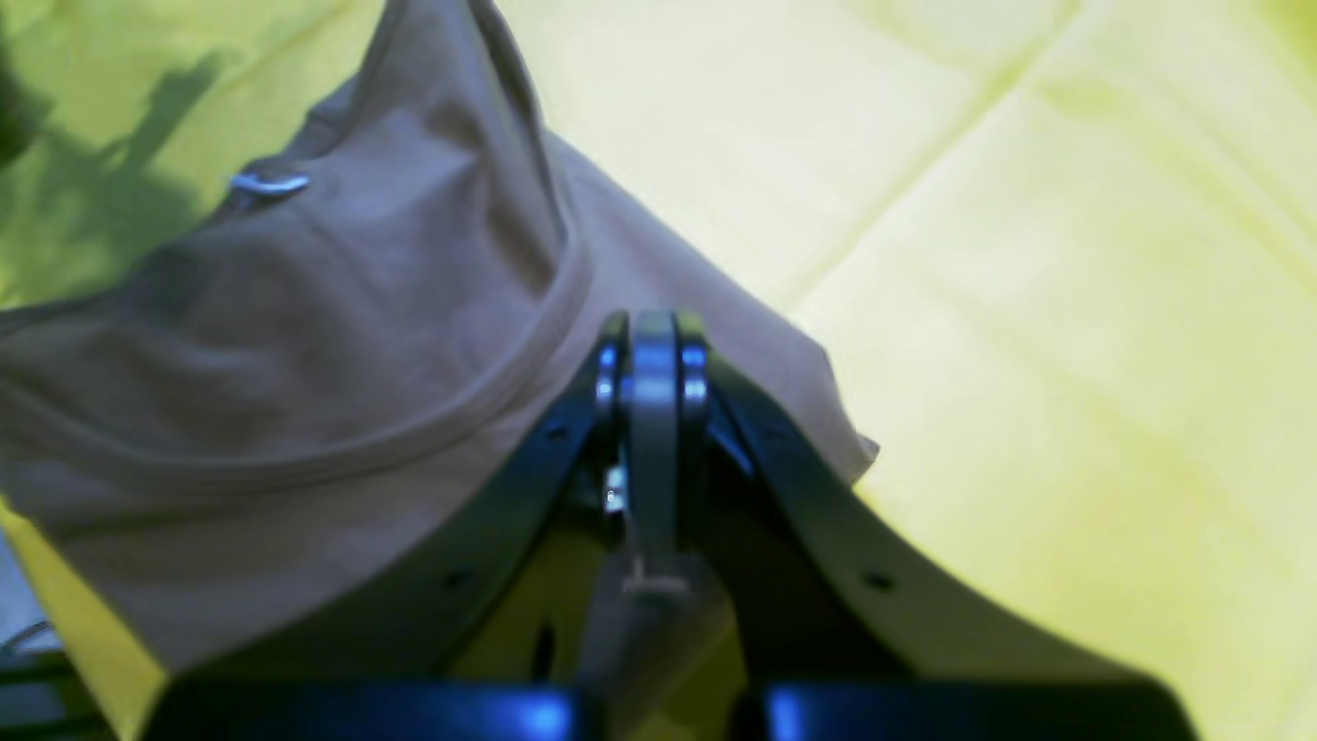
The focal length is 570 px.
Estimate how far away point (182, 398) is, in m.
0.164
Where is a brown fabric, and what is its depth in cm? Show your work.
Position in the image: (268, 404)
Opposite edges: (135, 631), (651, 217)
Size in pixels = sqrt((651 - 135)^2 + (631 - 217)^2) = 662 px
True size: about 19.7 cm
Distance = focal length * true size / size in pixels = 570 * 19.7 / 662 = 17.0 cm
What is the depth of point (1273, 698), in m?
0.188
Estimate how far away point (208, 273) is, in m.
0.170
